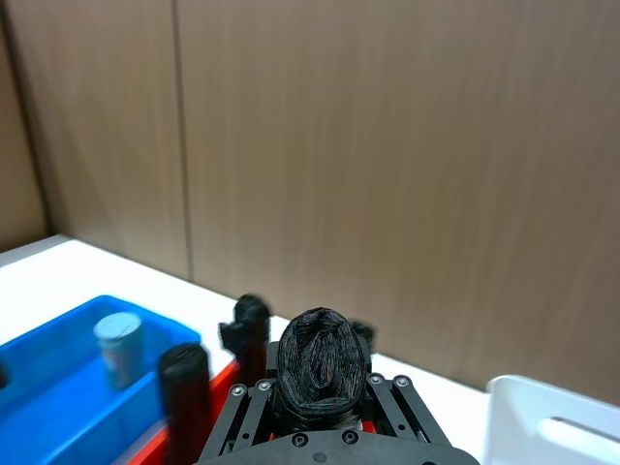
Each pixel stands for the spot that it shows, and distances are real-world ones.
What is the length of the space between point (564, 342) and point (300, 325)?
42.7cm

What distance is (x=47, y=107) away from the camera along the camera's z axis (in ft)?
2.301

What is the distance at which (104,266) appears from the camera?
0.727 m

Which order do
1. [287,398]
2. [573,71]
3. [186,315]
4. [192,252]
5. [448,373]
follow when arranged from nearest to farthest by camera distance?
[287,398] < [573,71] < [448,373] < [186,315] < [192,252]

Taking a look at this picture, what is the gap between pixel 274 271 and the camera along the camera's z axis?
59.9 cm

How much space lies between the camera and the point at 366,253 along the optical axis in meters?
0.515

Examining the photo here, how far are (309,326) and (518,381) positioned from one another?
1.027 feet

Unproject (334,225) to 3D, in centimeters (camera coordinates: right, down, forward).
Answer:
(3.6, -1.1, 52.3)

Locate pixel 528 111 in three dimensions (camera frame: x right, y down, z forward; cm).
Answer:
(22.0, -12.1, 37.8)

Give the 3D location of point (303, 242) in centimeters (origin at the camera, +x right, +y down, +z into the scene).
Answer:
(-0.6, 1.4, 55.5)

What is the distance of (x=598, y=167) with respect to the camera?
14.44 inches

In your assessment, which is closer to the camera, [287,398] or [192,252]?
[287,398]

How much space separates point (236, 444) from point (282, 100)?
1.465 ft

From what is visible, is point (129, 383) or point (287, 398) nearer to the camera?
point (287, 398)

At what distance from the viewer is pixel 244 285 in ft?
2.096

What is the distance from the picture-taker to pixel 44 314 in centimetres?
58.7

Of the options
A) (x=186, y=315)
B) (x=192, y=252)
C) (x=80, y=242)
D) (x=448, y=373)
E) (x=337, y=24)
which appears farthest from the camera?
(x=80, y=242)

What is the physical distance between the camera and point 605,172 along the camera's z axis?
0.365m

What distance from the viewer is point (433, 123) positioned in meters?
0.423

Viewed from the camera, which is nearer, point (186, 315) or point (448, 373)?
point (448, 373)

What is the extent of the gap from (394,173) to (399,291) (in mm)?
159

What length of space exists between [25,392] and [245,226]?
34.1cm

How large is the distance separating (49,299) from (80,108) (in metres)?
0.335
